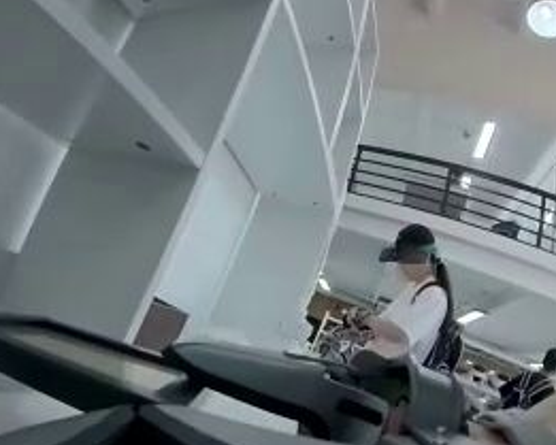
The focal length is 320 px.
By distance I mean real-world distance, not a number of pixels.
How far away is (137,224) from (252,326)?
74.0 cm

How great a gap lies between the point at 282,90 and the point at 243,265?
23.78 inches

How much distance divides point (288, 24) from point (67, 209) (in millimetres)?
393

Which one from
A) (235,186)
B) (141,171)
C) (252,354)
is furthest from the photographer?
(235,186)

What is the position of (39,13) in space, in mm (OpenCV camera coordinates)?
(-118, -124, 129)

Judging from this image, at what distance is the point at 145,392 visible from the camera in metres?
0.105

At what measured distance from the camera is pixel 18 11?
127 mm

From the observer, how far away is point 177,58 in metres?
0.381

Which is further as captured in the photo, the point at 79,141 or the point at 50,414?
the point at 79,141

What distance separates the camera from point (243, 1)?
0.388 m

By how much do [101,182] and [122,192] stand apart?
0.138 feet

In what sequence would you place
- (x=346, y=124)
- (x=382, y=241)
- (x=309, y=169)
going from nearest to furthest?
(x=309, y=169) → (x=346, y=124) → (x=382, y=241)

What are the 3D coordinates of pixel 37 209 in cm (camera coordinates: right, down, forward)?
(-33.0, -2.5, 36.4)

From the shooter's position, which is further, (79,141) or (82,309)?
(79,141)

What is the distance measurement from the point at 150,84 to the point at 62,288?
0.924 ft

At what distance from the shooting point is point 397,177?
5389 mm

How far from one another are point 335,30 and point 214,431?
928 mm

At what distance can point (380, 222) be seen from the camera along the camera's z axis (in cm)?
508.5

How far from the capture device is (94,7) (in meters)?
0.382

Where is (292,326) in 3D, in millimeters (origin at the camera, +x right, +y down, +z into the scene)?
(50, 278, 886)

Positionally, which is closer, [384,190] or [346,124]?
[346,124]

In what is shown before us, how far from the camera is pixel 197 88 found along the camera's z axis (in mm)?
350

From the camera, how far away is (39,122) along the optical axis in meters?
0.304
